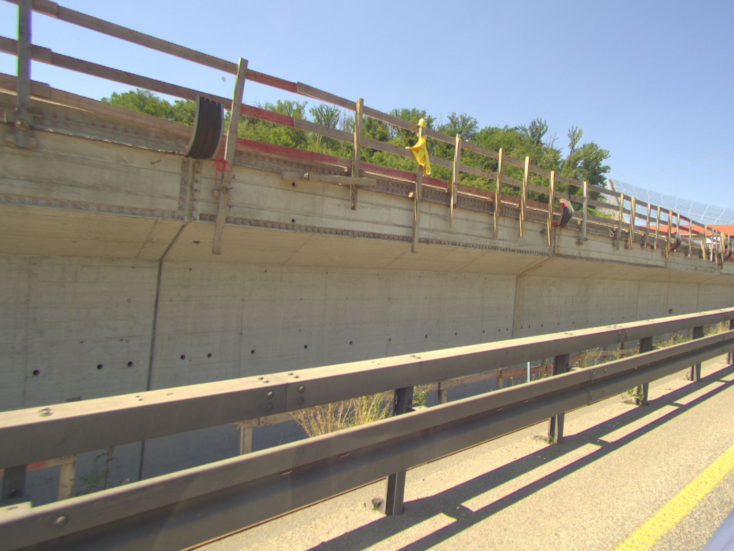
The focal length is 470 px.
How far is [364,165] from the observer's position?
27.4 ft

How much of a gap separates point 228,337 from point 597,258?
39.3 feet

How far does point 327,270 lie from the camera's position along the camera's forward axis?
30.7 ft

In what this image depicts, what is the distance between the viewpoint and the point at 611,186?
1503 centimetres

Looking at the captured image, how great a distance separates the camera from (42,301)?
6.40 metres

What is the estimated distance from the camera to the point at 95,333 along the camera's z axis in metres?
6.79

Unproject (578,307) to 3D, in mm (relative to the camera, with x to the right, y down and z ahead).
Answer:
(7435, 1090, 16415)

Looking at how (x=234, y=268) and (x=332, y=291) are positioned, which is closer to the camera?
(x=234, y=268)

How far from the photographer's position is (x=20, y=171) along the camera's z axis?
5305 mm

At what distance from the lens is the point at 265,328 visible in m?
8.51

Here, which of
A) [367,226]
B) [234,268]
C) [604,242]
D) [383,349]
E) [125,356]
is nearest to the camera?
[125,356]

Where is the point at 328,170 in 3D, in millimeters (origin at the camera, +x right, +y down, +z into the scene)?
(-664, -1726, 8034)

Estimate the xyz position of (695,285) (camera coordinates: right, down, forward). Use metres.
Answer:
(18.41, 0.57, 26.10)

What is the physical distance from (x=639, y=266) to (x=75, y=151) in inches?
728

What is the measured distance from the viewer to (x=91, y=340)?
6.76 meters

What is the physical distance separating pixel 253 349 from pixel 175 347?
4.57ft

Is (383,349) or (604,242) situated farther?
(604,242)

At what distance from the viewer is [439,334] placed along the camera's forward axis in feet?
38.1

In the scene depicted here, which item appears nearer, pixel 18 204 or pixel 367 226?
pixel 18 204

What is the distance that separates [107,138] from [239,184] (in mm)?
1760

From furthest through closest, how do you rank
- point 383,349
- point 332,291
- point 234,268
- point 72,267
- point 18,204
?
point 383,349 → point 332,291 → point 234,268 → point 72,267 → point 18,204

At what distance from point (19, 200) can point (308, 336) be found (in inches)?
200

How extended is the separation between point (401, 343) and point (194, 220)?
5.67 m
